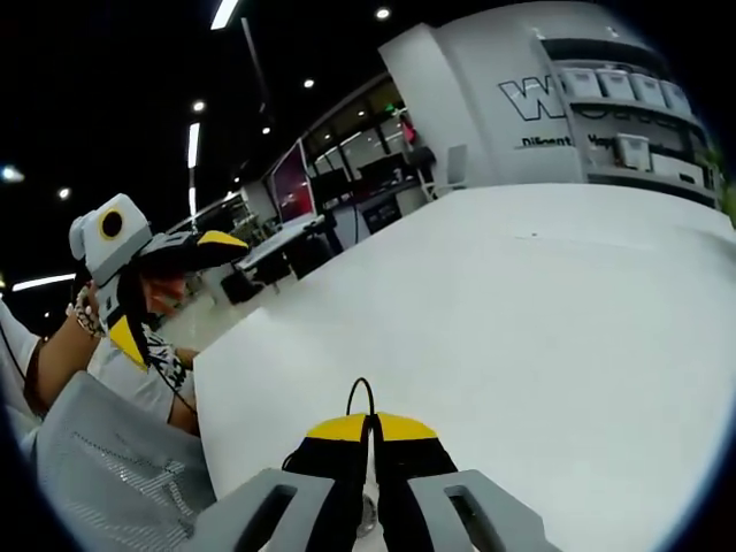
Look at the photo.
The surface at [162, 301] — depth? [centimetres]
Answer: 19.6 centimeters
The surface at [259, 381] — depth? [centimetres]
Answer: 28.8 centimeters
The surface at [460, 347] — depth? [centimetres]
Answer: 22.5 centimeters
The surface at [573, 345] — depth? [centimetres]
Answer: 16.2 centimeters
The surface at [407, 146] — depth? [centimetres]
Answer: 233.5 centimeters
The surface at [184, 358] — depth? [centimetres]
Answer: 57.6 centimeters
